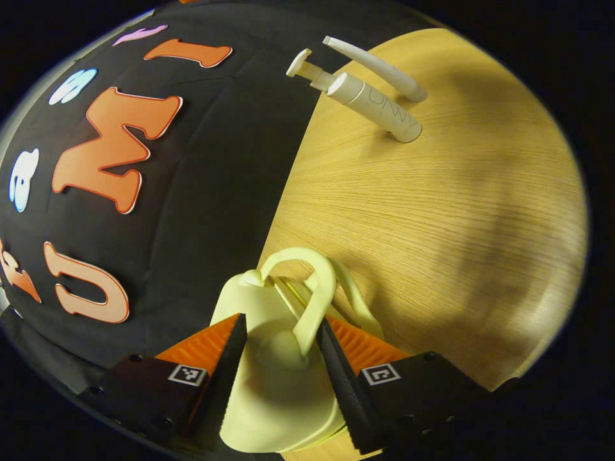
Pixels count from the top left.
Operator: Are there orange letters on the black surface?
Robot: Yes, there are orange letters on the black surface.
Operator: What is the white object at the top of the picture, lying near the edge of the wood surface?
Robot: It is a white bottle with a pump top.
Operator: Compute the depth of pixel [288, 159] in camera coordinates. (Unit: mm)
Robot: around 605 mm
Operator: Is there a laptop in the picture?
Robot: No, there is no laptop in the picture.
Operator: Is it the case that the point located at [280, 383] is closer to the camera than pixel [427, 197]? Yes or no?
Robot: yes
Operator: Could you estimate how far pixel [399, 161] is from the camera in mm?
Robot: around 242 mm
